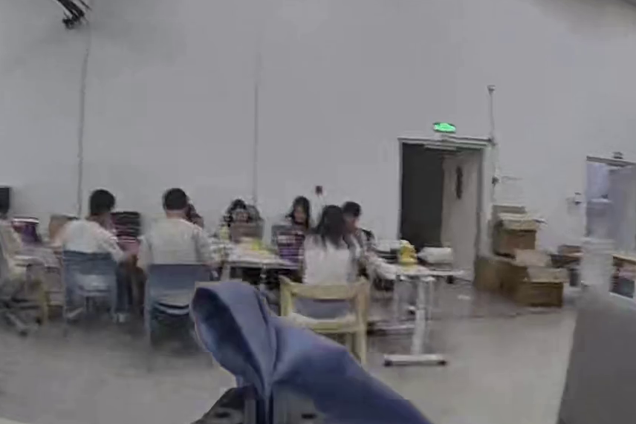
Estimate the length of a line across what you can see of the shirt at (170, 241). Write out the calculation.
Real size ≈ 48.6 cm
Opposite edges: (141, 243), (208, 239)
Apparent size = sqrt((208 - 141)^2 + (243 - 239)^2) = 67 px
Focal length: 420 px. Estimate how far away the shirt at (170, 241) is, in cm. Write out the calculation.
Distance = focal length * real size / apparent size = 420 * 48.6 / 67 = 304.7 cm
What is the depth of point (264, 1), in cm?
582.4
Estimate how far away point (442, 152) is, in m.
6.740
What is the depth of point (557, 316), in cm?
418.5
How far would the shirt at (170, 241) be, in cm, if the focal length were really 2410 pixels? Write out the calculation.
Distance = focal length * real size / apparent size = 2410 * 48.6 / 67 = 1748.1 cm
